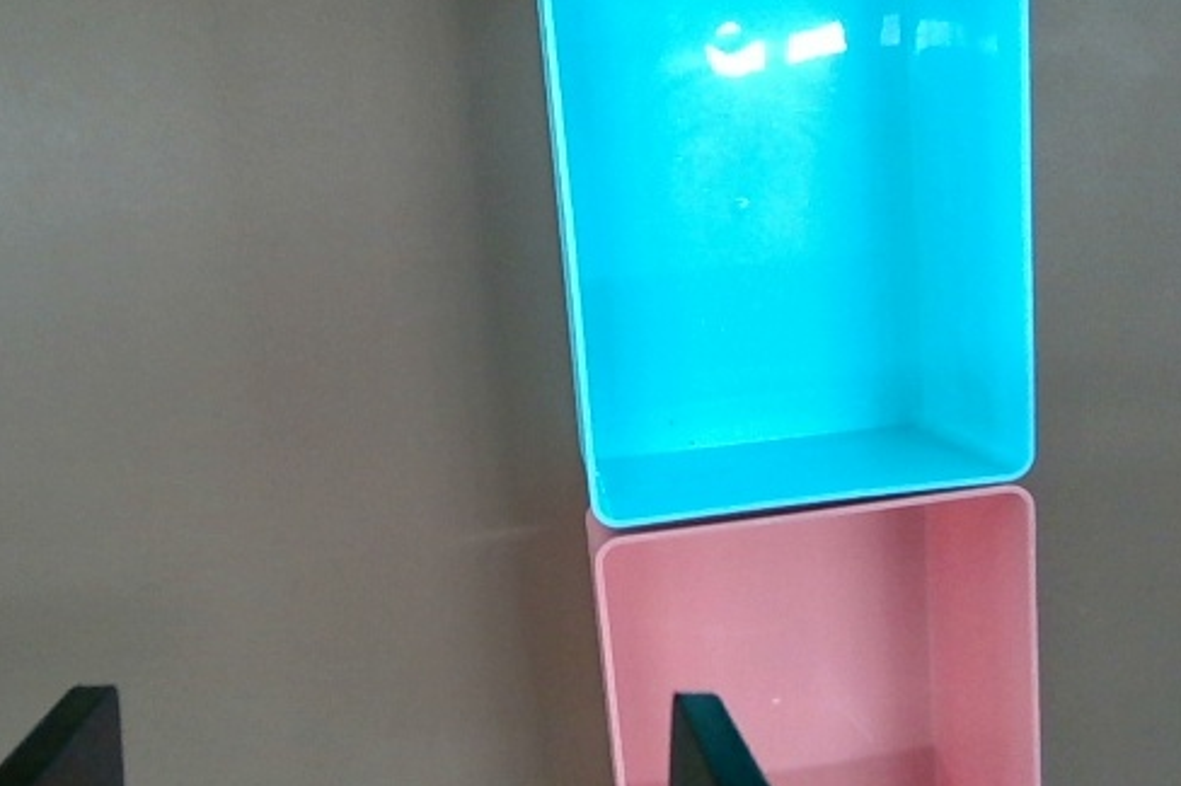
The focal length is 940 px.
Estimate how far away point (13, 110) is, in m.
0.551
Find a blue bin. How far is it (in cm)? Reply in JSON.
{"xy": [790, 49], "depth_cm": 55.4}
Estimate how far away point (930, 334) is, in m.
0.566
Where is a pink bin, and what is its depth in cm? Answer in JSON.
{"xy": [860, 634], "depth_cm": 61.1}
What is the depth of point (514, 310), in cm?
57.5
